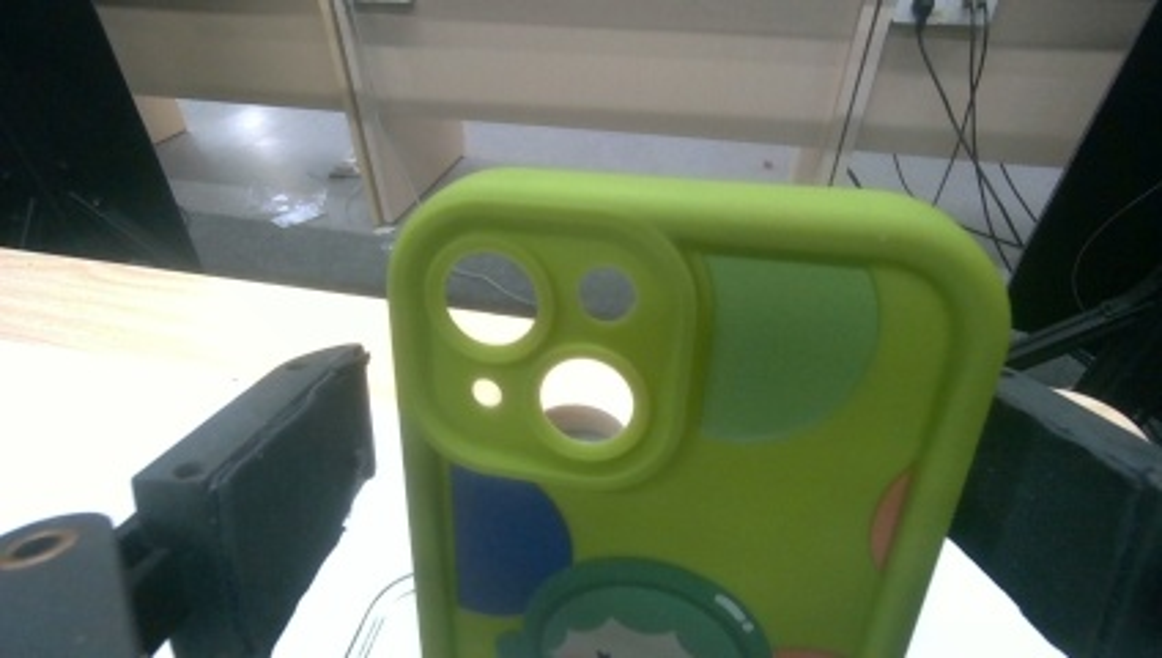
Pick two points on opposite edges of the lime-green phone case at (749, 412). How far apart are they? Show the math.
True size ≈ 6.5 cm
Opposite edges: (401, 412), (985, 412)
Size in the image = 985 - 401 = 584 px
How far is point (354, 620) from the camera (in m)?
0.185
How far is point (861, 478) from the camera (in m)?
0.079
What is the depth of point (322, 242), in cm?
162.4
